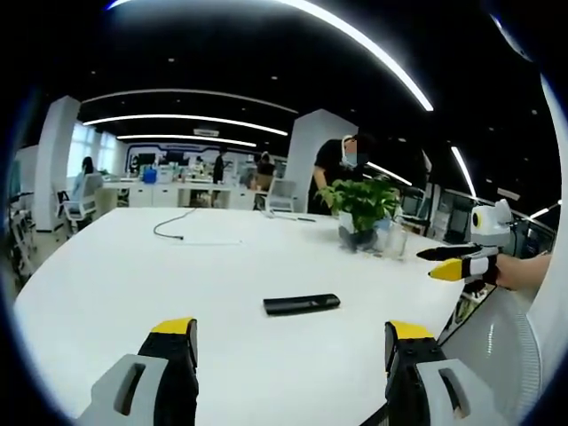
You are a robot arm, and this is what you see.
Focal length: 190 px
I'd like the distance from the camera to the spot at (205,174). 4407 mm.
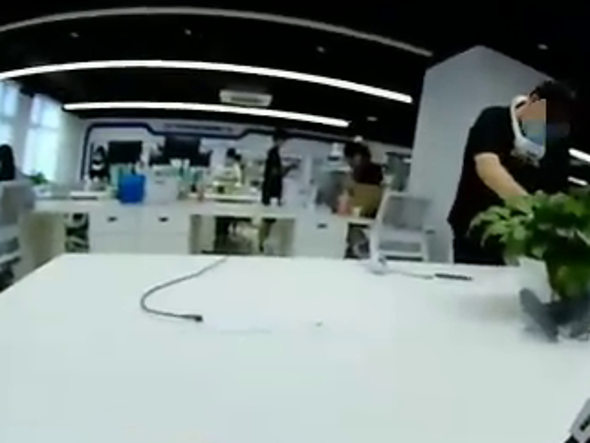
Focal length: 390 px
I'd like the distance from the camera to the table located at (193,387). 411 mm.
